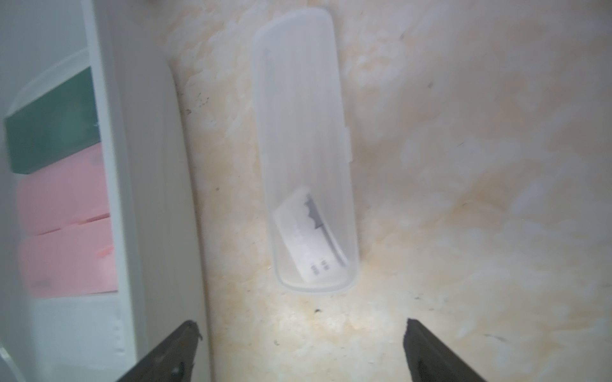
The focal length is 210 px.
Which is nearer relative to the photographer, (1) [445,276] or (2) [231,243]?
(1) [445,276]

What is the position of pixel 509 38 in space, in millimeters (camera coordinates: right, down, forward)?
(140, -102, 145)

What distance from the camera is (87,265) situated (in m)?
0.245

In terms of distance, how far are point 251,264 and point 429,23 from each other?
23.3cm

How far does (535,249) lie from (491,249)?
0.078 ft

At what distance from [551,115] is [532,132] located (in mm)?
14

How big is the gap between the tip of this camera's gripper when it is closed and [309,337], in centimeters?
11.3

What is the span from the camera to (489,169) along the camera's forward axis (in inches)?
5.86

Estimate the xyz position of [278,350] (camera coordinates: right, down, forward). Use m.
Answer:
(-0.022, 0.129, 0.197)

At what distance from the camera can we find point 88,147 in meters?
0.237

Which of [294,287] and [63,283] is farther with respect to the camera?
[63,283]

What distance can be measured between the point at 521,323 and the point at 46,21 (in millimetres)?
461

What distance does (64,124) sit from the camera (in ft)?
0.795

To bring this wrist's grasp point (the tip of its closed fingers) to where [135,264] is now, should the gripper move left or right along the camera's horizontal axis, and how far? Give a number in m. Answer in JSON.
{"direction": "left", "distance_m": 0.105}

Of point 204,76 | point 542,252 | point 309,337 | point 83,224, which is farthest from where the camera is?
point 83,224

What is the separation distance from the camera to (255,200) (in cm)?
20.2

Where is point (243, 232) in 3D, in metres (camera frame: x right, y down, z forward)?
(-0.056, 0.028, 0.206)

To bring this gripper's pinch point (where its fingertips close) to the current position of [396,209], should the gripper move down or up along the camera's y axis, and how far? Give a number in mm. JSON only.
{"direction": "up", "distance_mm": 44}

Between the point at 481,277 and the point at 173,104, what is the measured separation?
28.9 cm

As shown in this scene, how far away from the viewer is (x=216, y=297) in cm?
21.6

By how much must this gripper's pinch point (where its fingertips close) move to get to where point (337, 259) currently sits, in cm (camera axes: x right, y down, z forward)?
(2.9, -0.4, 8.5)

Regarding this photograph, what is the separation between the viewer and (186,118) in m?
0.223

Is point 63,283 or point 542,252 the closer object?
point 542,252

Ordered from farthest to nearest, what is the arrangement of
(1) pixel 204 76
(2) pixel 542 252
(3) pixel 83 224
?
(3) pixel 83 224, (1) pixel 204 76, (2) pixel 542 252

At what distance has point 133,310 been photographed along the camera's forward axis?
0.426 ft

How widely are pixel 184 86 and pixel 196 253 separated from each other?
0.162m

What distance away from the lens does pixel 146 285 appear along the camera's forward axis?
141mm
